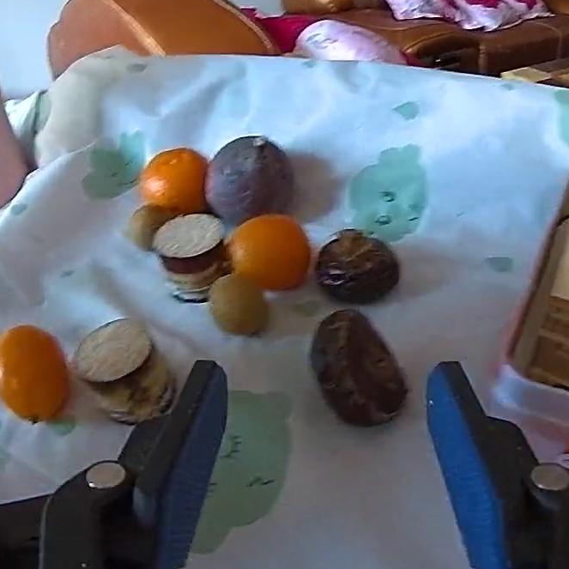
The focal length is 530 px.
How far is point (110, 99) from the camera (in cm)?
35.9
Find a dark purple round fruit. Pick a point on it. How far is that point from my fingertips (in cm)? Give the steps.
Where the fingertips would meet: at (327, 384), depth: about 12.9 cm
Dark purple round fruit: at (252, 172), depth: about 27.8 cm
Ahead = object depth - fingertip depth = 27.8 - 12.9 = 14.9 cm
Right of the fingertips: about -3.8 cm
Down from the fingertips: about -7.2 cm
Straight-line distance = sqrt(ahead^2 + right^2 + down^2) = sqrt(14.9^2 + (-3.8)^2 + (-7.2)^2) = 17.0 cm
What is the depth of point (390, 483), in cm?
16.3
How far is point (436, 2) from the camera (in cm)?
222.2
